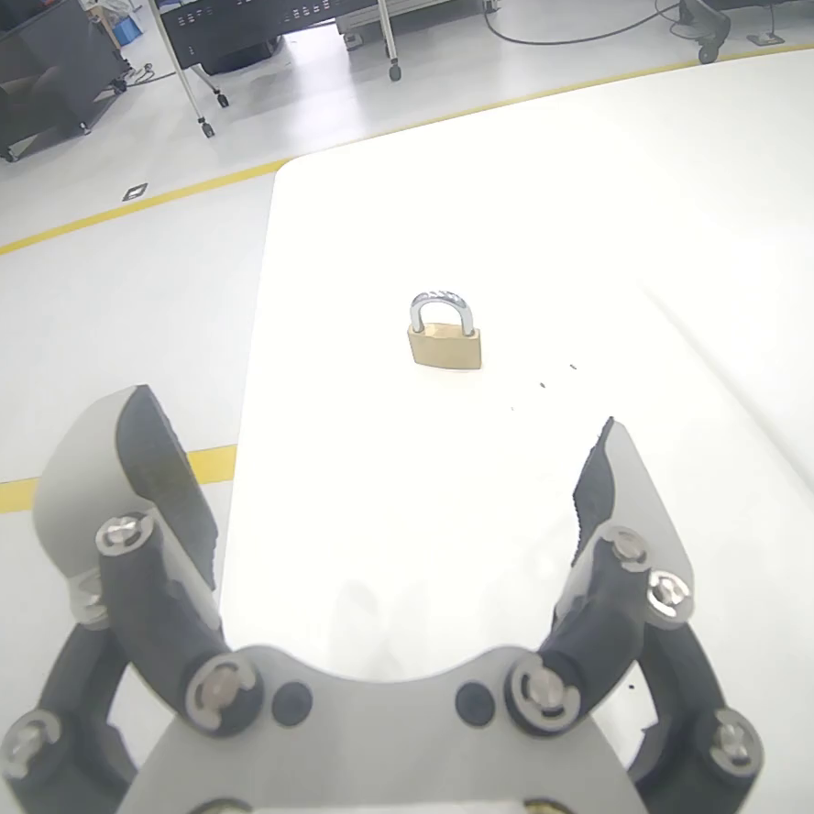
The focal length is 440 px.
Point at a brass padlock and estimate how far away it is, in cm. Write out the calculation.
Location: (439, 344)
Edges: (408, 330), (478, 330)
Span in pixels = 478 - 408 = 70 px
Real span ~ 4.2 cm
Distance from the camera = focal length * real span / span in pixels = 440 * 4.2 / 70 = 26.4 cm
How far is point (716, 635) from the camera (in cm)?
18.6
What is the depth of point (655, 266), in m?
0.295
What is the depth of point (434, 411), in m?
0.274
